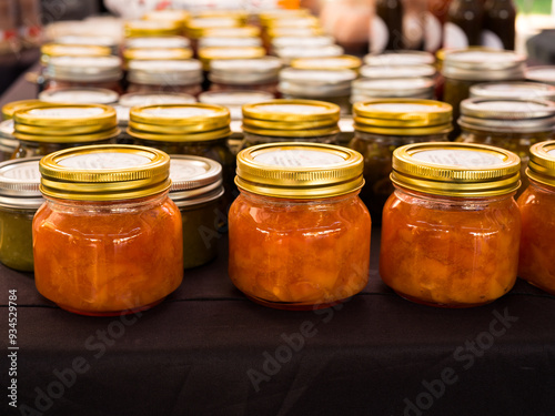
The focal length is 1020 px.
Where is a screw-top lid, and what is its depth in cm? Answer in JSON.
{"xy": [104, 173], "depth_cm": 57.0}
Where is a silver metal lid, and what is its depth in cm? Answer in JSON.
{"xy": [80, 95], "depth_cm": 89.5}
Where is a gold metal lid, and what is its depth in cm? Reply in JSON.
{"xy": [300, 170], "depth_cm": 58.3}
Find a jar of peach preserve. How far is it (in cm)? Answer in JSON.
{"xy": [107, 231], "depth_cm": 57.6}
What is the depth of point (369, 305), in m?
0.623
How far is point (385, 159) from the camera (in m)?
0.726
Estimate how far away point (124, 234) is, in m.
0.578
